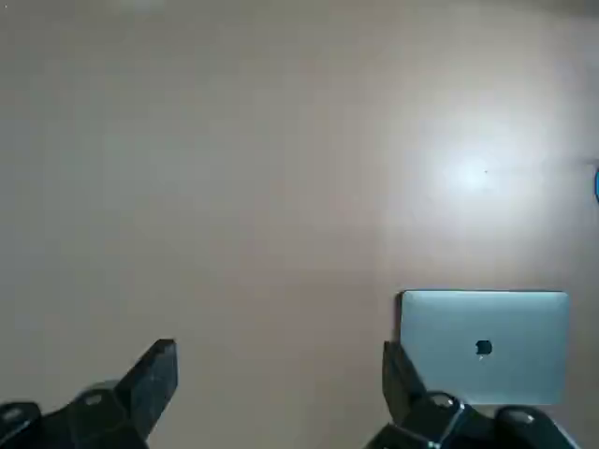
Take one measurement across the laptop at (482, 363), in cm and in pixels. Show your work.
True size ~ 20.8 cm
Opposite edges: (482, 404), (484, 290)
Apparent size = sqrt((484 - 482)**2 + (404 - 290)**2) = 114 px
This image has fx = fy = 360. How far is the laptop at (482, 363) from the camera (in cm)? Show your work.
Distance = focal length * true size / apparent size = 360 * 20.8 / 114 = 65.7 cm
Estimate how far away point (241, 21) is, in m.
0.593
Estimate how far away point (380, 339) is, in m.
0.645
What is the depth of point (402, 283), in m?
0.638
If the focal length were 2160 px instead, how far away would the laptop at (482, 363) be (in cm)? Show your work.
Distance = focal length * true size / apparent size = 2160 * 20.8 / 114 = 394.1 cm
